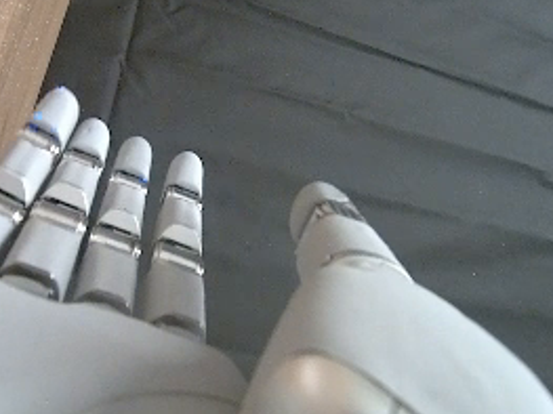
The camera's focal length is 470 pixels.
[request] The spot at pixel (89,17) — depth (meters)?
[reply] roughly 0.514 m
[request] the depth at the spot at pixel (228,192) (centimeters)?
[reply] roughly 56.2 cm
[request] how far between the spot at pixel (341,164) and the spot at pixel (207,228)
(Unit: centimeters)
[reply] roughly 18.7 cm
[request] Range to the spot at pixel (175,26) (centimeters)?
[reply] roughly 55.1 cm
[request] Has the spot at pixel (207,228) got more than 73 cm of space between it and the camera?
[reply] no
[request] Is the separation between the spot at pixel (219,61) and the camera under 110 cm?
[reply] yes
